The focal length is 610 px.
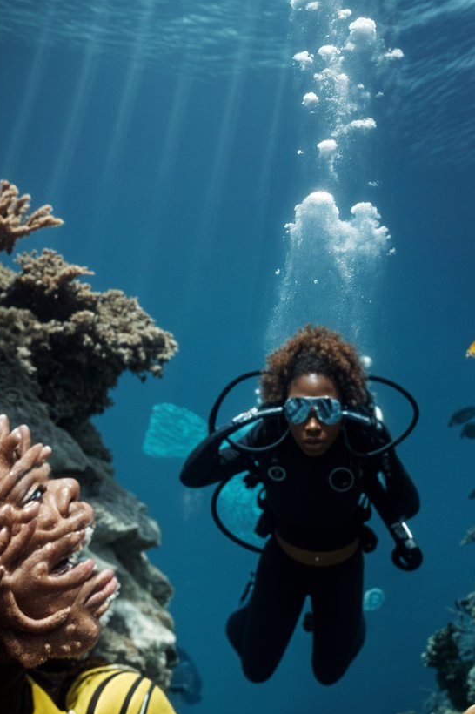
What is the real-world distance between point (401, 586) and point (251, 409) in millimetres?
58916

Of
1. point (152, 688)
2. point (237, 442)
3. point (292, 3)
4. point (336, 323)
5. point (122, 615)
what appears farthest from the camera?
point (336, 323)

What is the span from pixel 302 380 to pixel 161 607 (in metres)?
2.20

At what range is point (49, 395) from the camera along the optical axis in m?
4.94

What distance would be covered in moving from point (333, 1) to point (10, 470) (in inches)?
876

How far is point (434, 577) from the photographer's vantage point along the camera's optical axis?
67281mm

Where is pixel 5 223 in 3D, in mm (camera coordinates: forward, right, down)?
(4253, -1453, -798)

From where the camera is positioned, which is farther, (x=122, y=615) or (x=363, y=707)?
(x=363, y=707)

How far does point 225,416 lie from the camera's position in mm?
60274

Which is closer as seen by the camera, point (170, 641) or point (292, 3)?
point (170, 641)

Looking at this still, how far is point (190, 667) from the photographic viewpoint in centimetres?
983

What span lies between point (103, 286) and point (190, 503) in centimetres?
2815

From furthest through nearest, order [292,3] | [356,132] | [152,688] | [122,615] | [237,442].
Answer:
[356,132], [292,3], [237,442], [122,615], [152,688]

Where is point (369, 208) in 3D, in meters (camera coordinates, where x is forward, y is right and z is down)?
(39.20, 8.23, -8.79)

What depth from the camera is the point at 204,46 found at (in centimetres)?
2588

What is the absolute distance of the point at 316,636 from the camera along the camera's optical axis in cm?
514

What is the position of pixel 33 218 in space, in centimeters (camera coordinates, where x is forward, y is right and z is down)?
(466, -140, -91)

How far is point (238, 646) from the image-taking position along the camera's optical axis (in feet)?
17.7

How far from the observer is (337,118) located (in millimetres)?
31281

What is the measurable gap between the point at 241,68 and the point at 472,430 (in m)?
20.8

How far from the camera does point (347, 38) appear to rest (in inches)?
903

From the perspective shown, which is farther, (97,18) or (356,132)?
(356,132)

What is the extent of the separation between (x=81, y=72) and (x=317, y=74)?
10255mm
